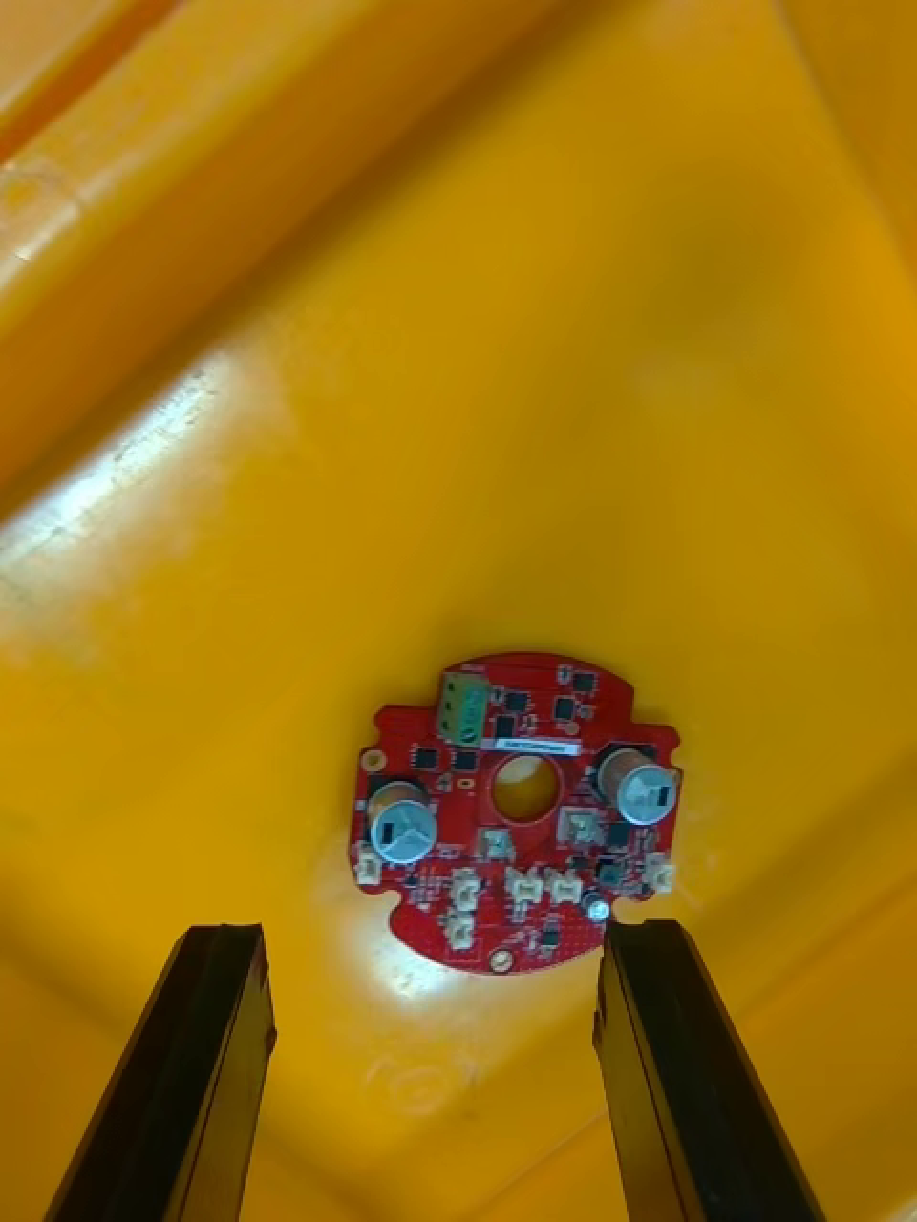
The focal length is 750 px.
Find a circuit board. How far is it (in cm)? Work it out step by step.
Position in the image: (512, 814)
Opposite edges: (355, 799), (673, 827)
Apparent size = sqrt((673 - 355)^2 + (827 - 799)^2) = 319 px
True size ≈ 9.1 cm
Depth = focal length * true size / apparent size = 750 * 9.1 / 319 = 21.4 cm
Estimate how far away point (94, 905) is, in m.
0.203
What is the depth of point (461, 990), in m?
0.228
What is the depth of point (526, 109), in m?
0.166
